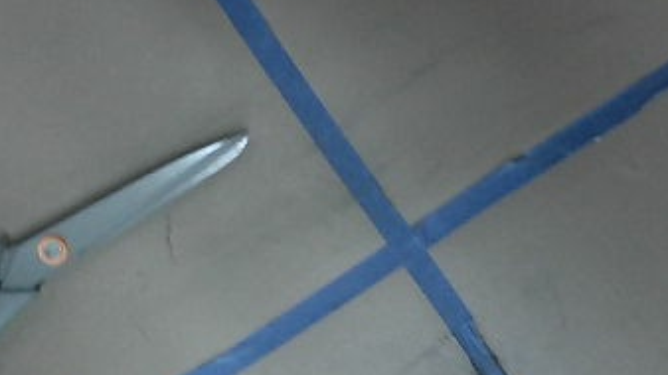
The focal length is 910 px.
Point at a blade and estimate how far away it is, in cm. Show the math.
Position in the image: (111, 216)
Edge pixels: (3, 278), (244, 134)
Size in the image = sqrt((244 - 3)^2 + (278 - 134)^2) = 281 px
Actual size ≈ 10.1 cm
Depth = focal length * actual size / size in the image = 910 * 10.1 / 281 = 32.7 cm
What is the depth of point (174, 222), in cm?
33.1
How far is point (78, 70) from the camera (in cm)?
32.3
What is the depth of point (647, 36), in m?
0.315
